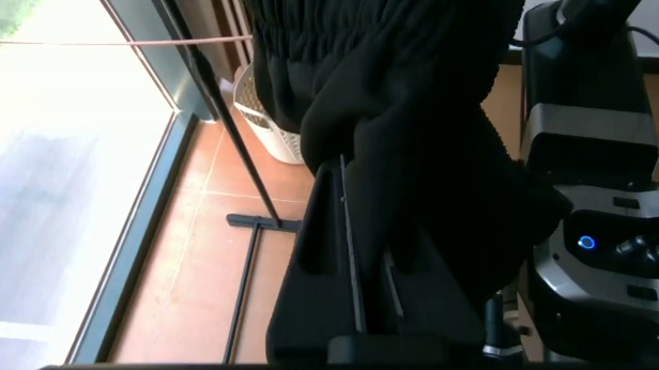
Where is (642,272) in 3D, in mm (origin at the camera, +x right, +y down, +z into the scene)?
(354, 99, 390)

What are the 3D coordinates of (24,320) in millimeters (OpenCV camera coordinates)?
(-855, 379, 961)

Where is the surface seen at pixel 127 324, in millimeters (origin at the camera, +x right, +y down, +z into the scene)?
(-690, 477, 1176)

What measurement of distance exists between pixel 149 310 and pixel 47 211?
452 mm

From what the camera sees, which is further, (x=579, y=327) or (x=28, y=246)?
(x=28, y=246)

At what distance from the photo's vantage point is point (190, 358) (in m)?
1.11

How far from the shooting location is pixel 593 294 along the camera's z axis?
0.38m

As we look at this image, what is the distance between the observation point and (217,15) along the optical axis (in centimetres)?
128.4

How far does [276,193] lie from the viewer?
1.36 meters

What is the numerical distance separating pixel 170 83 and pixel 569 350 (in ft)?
4.91

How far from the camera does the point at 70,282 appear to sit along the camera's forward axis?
1097 mm

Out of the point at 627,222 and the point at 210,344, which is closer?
the point at 627,222

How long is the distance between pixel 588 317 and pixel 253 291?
3.328 ft

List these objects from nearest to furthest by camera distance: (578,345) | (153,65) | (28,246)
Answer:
1. (578,345)
2. (28,246)
3. (153,65)

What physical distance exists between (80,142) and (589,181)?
1.30 m

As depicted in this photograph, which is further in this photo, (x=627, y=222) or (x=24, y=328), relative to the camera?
(x=24, y=328)

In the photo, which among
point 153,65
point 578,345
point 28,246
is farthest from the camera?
point 153,65

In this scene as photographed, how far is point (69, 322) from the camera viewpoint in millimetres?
1103

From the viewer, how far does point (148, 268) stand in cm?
126.0

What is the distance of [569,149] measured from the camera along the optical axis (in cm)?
46.0

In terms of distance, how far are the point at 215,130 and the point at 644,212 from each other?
1463 millimetres

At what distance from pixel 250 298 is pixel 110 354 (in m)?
0.49

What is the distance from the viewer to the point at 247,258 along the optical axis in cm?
124.6
